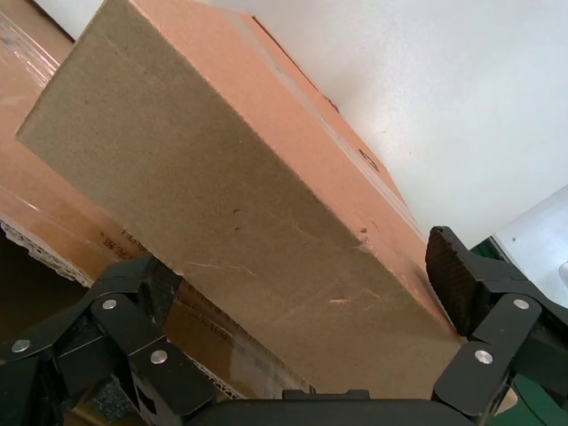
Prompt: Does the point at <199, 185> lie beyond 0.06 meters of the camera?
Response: Yes

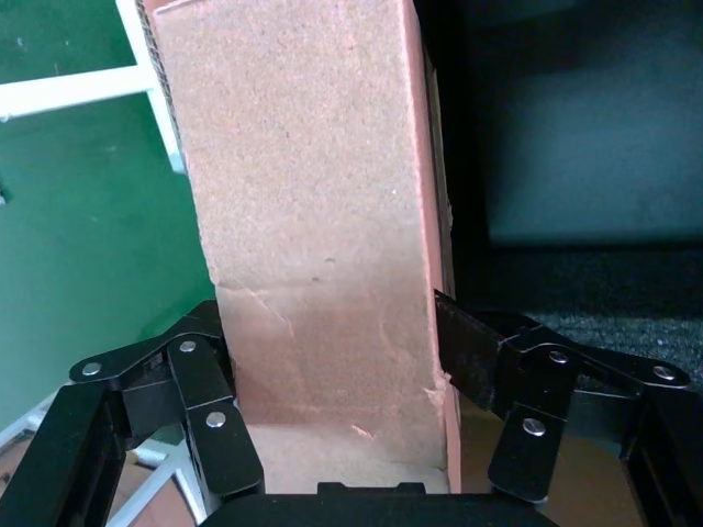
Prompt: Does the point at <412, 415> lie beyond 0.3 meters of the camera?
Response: No

